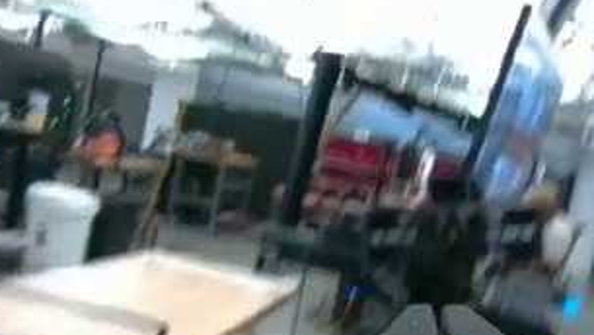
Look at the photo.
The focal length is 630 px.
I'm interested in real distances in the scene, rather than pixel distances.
the point at (x=349, y=244) → the point at (x=158, y=164) length = 13.5 ft
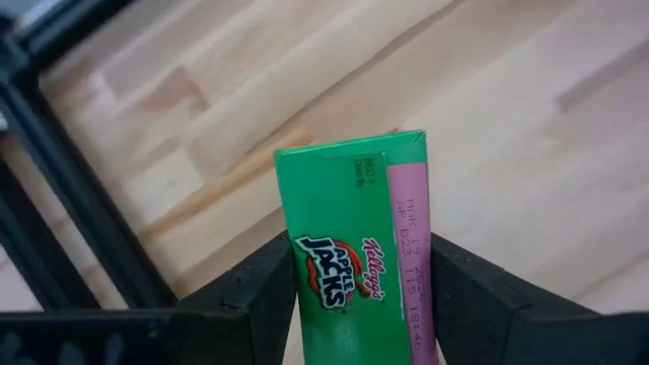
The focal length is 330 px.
the point at (x=0, y=115) → the point at (x=454, y=146) length = 1.1 ft
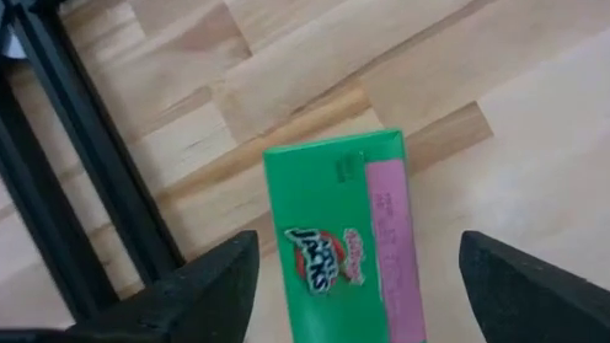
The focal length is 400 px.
the point at (x=122, y=140) → the point at (x=555, y=7) length = 0.9 ft
